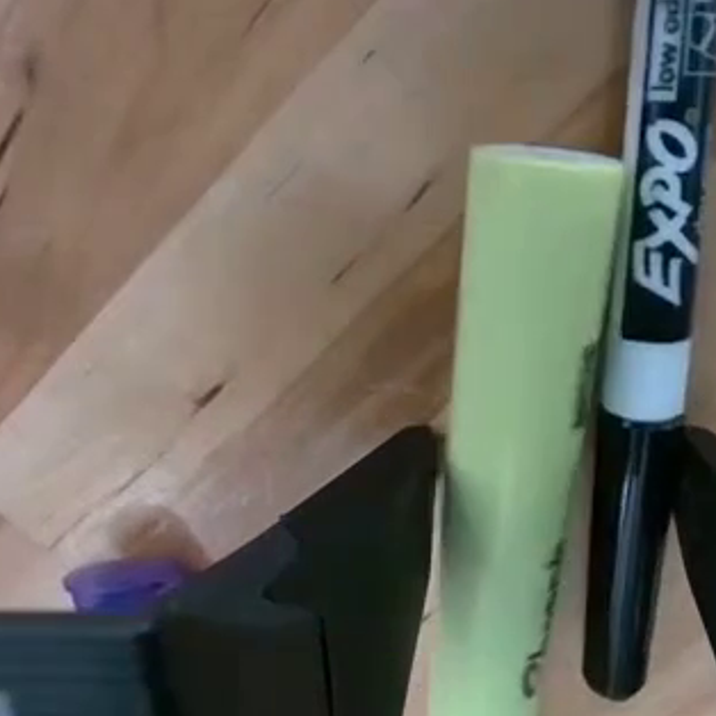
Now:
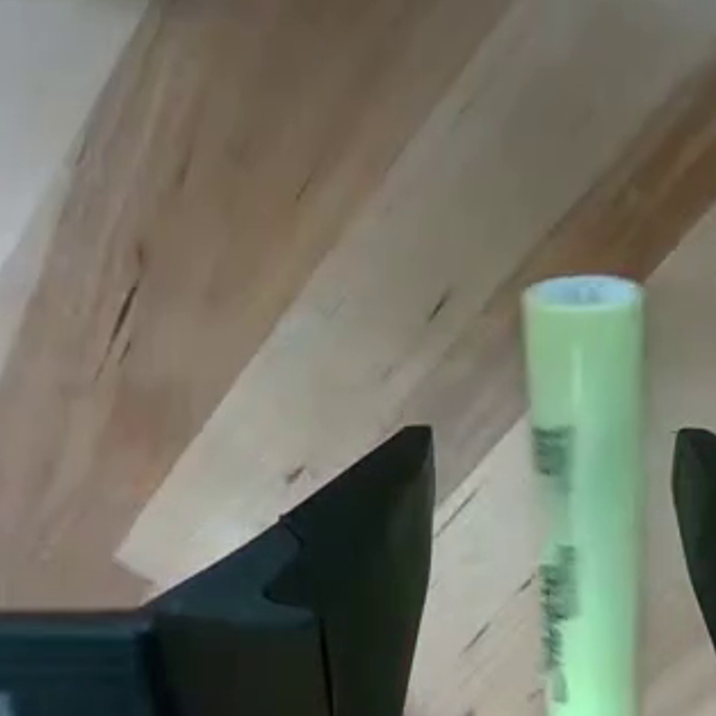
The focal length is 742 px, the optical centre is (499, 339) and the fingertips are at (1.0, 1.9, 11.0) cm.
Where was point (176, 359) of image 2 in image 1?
[67, 220]
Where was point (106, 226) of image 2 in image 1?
out of view
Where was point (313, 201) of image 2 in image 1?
[278, 21]
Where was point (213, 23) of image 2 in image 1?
out of view
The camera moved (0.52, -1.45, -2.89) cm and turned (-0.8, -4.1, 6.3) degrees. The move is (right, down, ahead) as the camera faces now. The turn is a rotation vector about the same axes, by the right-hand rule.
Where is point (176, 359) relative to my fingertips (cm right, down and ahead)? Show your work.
Same point in image 1: (67, 220)
Lens distortion: small
Without the rotation = (67, 220) rotated by (0.8, 4.1, -6.3) degrees = (124, 258)
Disparity in y = 258 - 359 = -101 px
Pixels from centre = 258 - 339 = -81 px
Depth = (focal length × move down - pixels from centre × move ahead) / disparity = (742 × (-1.45) - (-81) × (-2.89)) / (-101) = (-1075.9 - 234.09) / (-101) = -1309.99 / (-101) = 13.0 cm
Right of the camera = (x - centre x) × depth / focal length = (176 - 499) × 13.0 / 742 = -5.7 cm
Down from the camera = (y - centre y) × depth / focal length = (359 - 339) × 13.0 / 742 = 0.4 cm
From the fingertips = (right, down, depth) - fingertips = (-5.7, 0.4, 13.0) - (1.0, 1.9, 11.0) = (-6.7, -1.5, 2.0) cm
Between the fingers? no
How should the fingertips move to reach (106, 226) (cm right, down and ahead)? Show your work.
Same point in image 1: out of view, so can't triangulate
Depth ≈ 12.3 cm
Right of the camera = (x - centre x) × depth / focal length = (106 - 499) × 12.3 / 742 = -6.5 cm
Down from the camera = (y - centre y) × depth / focal length = (226 - 339) × 12.3 / 742 = -1.9 cm
From the fingertips = (right, down, depth) - fingertips = (-6.5, -1.9, 12.3) - (1.0, 1.9, 11.0) = (-7.5, -3.8, 1.3) cm
Between the fingers? no
